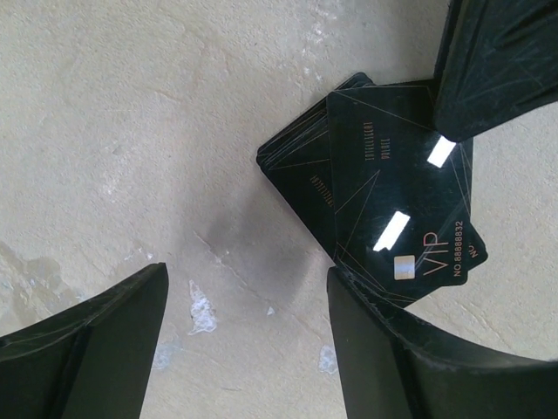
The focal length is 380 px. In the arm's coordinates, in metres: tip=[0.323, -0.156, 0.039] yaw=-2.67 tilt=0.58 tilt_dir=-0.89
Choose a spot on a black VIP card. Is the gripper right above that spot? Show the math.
Black VIP card: pixel (408, 240)
Where the gripper would land: (256, 248)
Error right in the image ≈ 0.065 m
Error up in the image ≈ 0.011 m
Image right, in the arm's axes = (cos(yaw), sin(yaw)) = (cos(-2.67), sin(-2.67)) = (-0.891, -0.454)
Image up, in the arm's axes = (-sin(yaw), cos(yaw)) = (0.454, -0.891)
Move = error right * image right + error up * image up = 0.065 * (-0.891, -0.454) + 0.011 * (0.454, -0.891) = (-0.053, -0.039) m
Target = tip + move = (0.323, -0.156) + (-0.053, -0.039) = (0.270, -0.195) m
Length of the move = sqrt((-0.053)^2 + (-0.039)^2) = 0.066 m
Lined up (within 0.02 m)? 0.066 >= 0.02, so no
